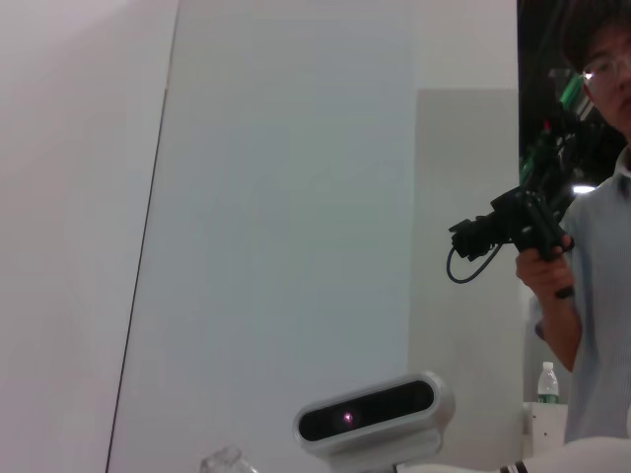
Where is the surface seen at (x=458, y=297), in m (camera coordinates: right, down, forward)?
(0.444, 0.171, 1.784)

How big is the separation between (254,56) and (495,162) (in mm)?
1172

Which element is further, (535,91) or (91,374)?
(535,91)

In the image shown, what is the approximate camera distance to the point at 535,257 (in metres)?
0.88

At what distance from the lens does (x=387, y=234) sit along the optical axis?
0.85 m

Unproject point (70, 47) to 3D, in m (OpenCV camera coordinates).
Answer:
(-0.254, -0.204, 0.646)

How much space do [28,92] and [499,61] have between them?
169.0 centimetres

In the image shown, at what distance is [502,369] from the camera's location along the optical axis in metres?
1.74

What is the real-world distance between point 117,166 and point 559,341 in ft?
2.32

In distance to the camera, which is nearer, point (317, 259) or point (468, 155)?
point (317, 259)

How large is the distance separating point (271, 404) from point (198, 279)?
0.641ft

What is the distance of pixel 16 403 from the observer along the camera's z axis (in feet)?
1.93

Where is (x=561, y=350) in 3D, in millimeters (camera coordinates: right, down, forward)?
(397, 175, 953)

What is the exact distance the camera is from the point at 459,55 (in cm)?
195.6

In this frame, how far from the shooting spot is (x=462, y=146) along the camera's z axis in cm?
187.8

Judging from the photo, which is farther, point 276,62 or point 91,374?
point 276,62

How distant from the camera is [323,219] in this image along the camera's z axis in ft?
2.79

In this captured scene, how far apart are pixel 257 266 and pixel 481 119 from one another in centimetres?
129.8

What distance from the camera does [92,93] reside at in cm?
69.0

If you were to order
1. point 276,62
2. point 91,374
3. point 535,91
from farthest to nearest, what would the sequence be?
1. point 535,91
2. point 276,62
3. point 91,374

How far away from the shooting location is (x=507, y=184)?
1.85m

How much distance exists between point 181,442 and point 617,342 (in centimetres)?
62.6

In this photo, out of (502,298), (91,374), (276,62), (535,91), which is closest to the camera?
(91,374)
